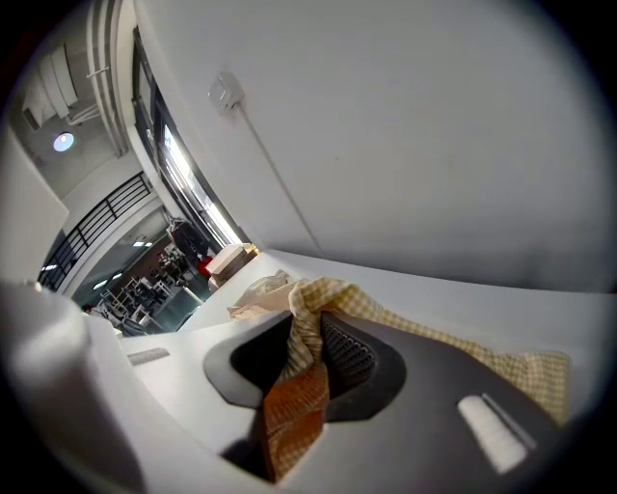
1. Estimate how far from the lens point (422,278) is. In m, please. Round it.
Around 0.20 m.
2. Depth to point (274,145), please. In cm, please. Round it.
Around 30 cm.
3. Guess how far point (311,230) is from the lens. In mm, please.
Around 409 mm.
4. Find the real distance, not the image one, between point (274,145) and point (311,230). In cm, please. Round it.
Around 24 cm.
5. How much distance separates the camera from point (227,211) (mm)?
Around 1463 mm.
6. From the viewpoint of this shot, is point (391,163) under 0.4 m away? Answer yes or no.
Yes.
